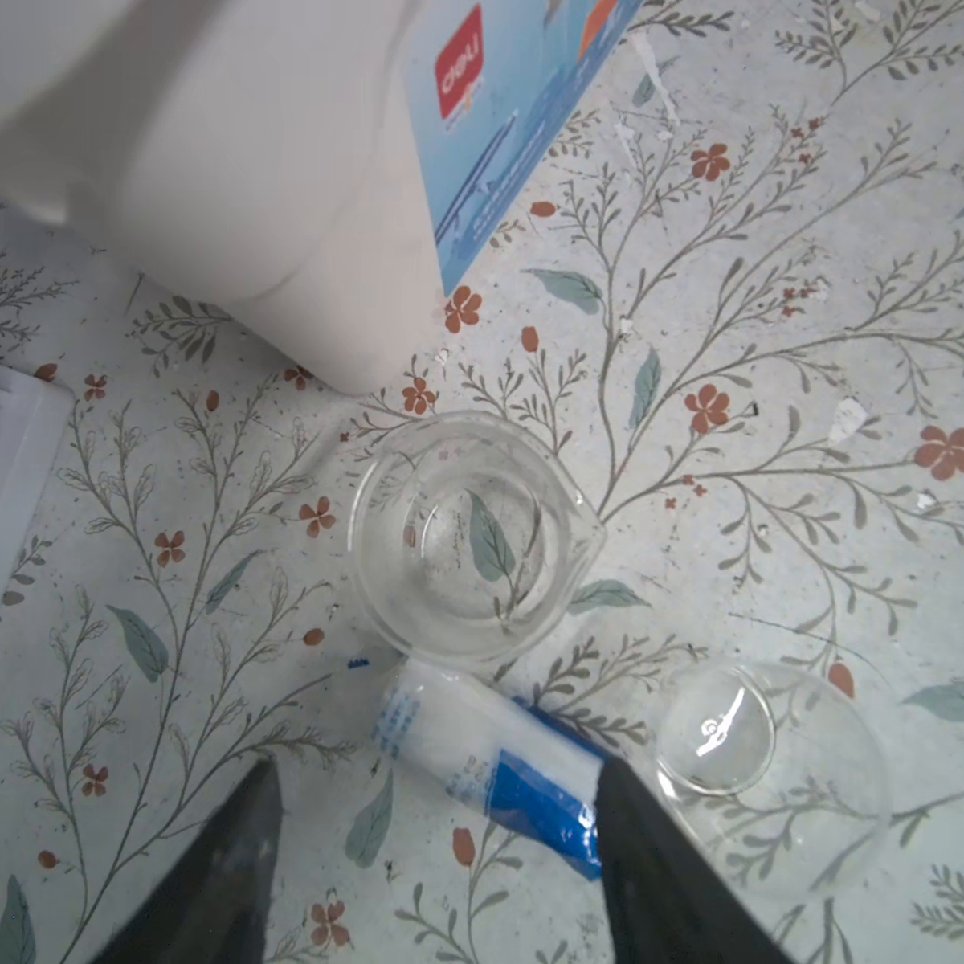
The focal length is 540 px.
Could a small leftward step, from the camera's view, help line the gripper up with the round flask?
No

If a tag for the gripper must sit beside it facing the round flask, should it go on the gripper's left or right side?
Right

